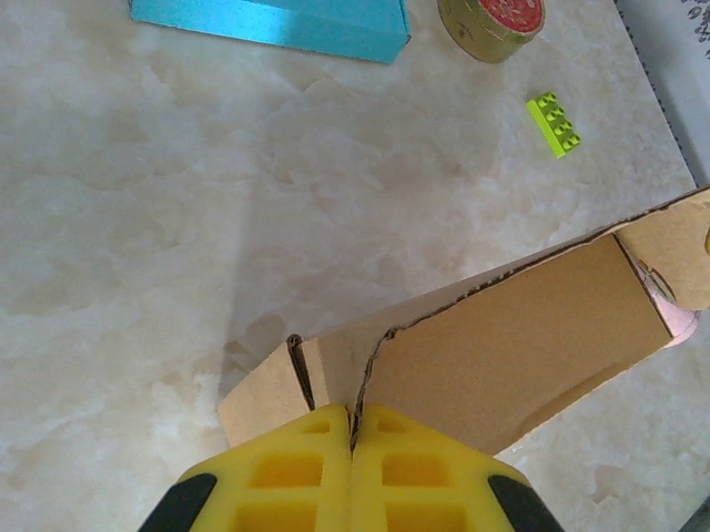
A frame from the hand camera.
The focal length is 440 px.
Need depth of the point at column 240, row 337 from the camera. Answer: ~25.6 cm.
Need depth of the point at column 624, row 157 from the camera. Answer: ~48.7 cm.
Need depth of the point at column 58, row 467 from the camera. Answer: ~20.4 cm.
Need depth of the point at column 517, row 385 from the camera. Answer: ~13.9 cm.
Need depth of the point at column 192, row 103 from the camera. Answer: ~27.8 cm.
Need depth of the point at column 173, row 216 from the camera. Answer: ~25.6 cm.
